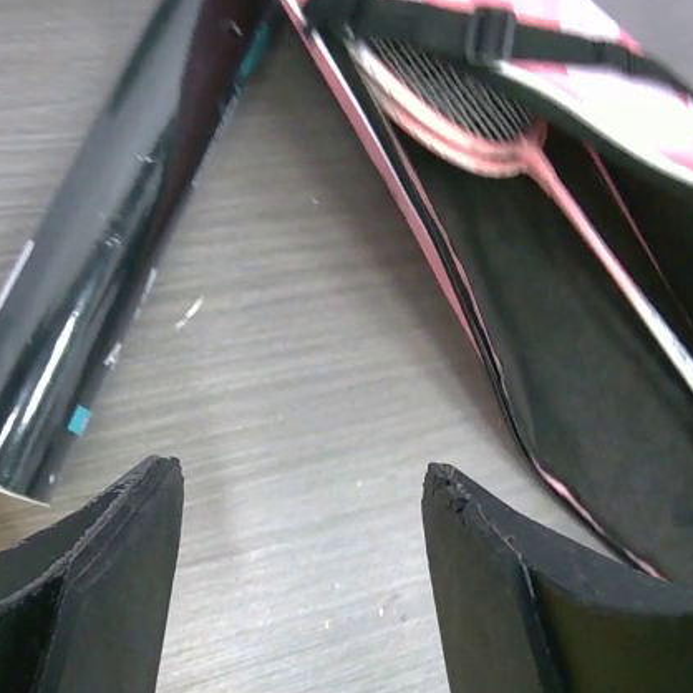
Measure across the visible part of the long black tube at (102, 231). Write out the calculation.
Real span ≈ 6.0 cm
Opposite edges: (49, 203), (155, 259)
Span in the image = sqrt((155 - 49)^2 + (259 - 203)^2) = 120 px
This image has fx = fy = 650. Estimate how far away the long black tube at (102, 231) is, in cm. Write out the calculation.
Depth = focal length * real span / span in the image = 650 * 6.0 / 120 = 32.5 cm
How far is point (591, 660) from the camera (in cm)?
6.1
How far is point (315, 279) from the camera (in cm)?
41.5
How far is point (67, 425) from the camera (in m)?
0.316
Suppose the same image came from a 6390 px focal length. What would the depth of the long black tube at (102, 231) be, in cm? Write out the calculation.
Depth = focal length * real span / span in the image = 6390 * 6.0 / 120 = 319.5 cm
